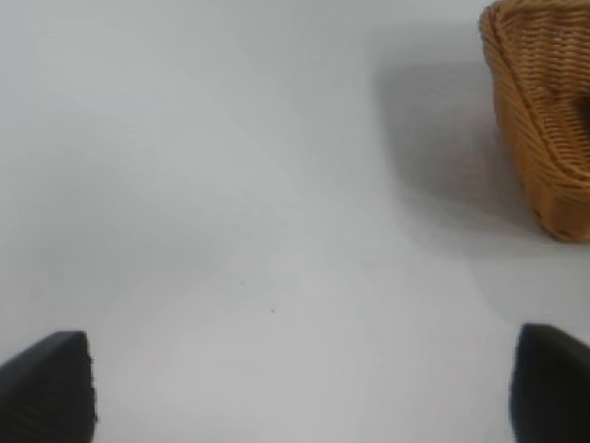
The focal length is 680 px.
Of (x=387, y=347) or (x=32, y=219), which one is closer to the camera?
(x=387, y=347)

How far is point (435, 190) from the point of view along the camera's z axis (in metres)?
0.481

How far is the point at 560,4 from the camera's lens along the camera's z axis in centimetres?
49.0

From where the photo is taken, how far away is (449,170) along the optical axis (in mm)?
495

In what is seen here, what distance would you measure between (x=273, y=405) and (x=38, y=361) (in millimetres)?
277

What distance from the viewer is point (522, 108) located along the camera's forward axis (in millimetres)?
408

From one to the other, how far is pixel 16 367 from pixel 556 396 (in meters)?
0.082

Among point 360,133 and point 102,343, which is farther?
point 360,133

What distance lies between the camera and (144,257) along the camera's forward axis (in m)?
0.438

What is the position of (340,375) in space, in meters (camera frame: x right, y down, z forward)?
(0.026, 0.086, 0.381)

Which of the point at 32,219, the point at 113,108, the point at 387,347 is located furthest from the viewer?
the point at 113,108

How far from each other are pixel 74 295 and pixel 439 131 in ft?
0.954

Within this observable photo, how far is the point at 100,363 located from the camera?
38.5cm

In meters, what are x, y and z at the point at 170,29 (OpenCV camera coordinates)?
(-0.110, -0.169, 0.607)

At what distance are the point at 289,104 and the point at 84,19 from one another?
0.699 ft

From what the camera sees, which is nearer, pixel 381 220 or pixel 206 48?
pixel 381 220

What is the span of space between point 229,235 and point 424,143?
0.170 m

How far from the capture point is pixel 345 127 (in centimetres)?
52.7

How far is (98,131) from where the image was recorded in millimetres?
520

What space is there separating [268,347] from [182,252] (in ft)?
0.301

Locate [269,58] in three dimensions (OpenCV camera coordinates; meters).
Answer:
(-0.022, -0.138, 0.582)

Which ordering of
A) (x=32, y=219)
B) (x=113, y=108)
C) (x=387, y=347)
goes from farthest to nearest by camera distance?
(x=113, y=108), (x=32, y=219), (x=387, y=347)

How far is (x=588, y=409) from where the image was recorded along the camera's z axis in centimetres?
9.6
